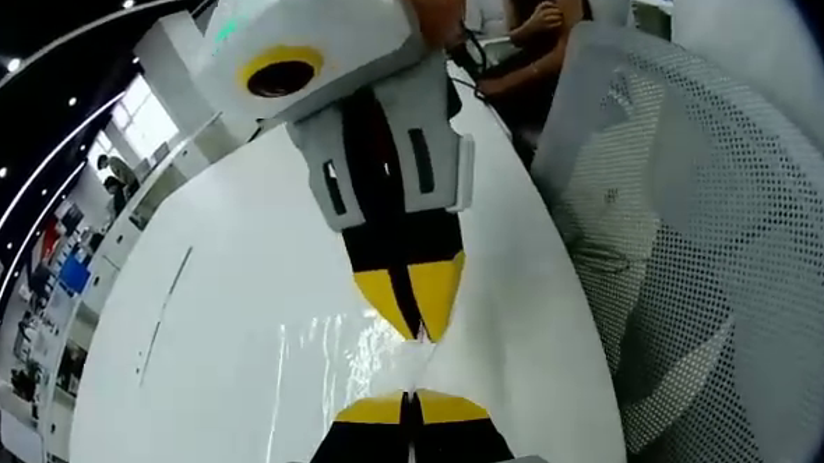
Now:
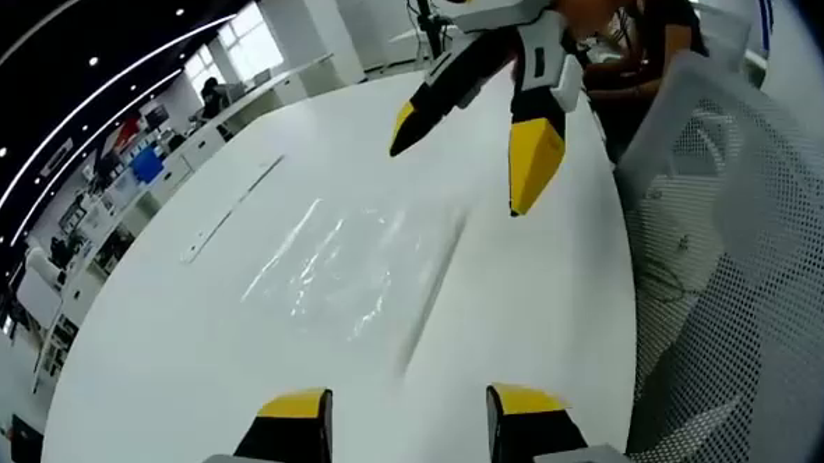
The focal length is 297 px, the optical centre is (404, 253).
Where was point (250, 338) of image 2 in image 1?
[225, 460]
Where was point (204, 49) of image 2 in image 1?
[102, 135]
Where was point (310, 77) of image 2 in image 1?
[206, 141]
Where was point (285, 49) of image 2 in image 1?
[177, 117]
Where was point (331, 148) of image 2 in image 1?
[236, 227]
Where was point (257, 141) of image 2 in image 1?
[167, 231]
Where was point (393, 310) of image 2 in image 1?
[347, 404]
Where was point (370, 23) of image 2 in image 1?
hidden
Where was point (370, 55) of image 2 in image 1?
hidden
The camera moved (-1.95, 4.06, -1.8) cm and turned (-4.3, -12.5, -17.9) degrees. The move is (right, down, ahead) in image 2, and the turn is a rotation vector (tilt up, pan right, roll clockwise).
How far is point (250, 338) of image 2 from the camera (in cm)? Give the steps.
Same point in image 1: (225, 460)
Lens distortion: too large to triangulate
Estimated depth ~ 25.2 cm
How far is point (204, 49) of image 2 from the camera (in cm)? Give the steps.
Same point in image 1: (102, 135)
Lens distortion: too large to triangulate
Estimated depth ~ 381.6 cm
